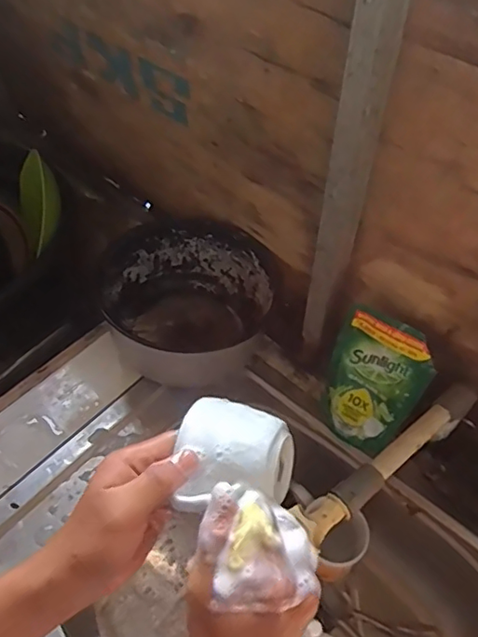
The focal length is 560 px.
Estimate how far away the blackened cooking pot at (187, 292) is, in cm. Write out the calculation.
Edges: (96, 300), (274, 300)
Physical size ≈ 24.9 cm
Size in pixels = 274 - 96 = 178 px
Distance from the camera = focal length * physical size / size in pixels = 560 * 24.9 / 178 = 78.3 cm
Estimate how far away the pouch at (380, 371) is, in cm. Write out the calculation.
Edges: (406, 323), (337, 436)
Physical size ≈ 16.0 cm
Size in pixels = sqrt((406 - 337)^2 + (436 - 323)^2) = 132 px
Distance from the camera = focal length * physical size / size in pixels = 560 * 16.0 / 132 = 67.9 cm
